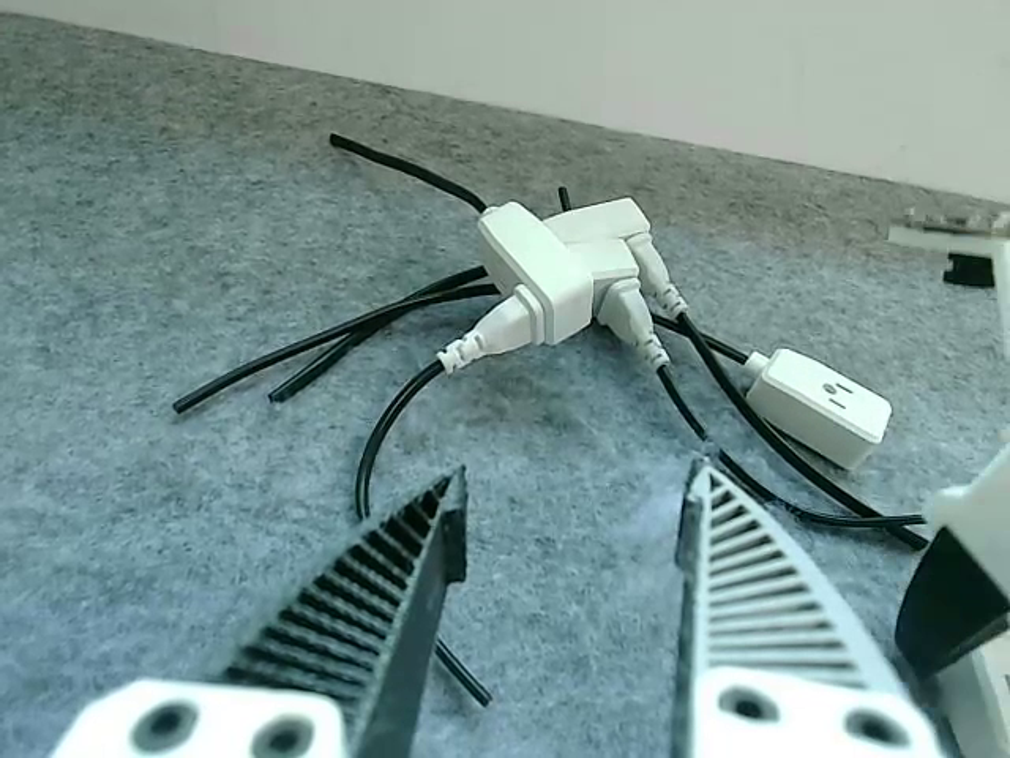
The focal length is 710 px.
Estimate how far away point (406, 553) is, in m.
0.110
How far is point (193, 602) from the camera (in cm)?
18.6
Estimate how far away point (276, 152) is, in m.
0.337
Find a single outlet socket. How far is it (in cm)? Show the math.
Pixel: (818, 405)
Edge pixels: (790, 438), (831, 370)
Apparent span = √((831 − 790)² + (438 − 370)²) = 79 px
Actual span ≈ 3.1 cm
Depth = focal length × actual span / apparent span = 710 × 3.1 / 79 = 27.9 cm
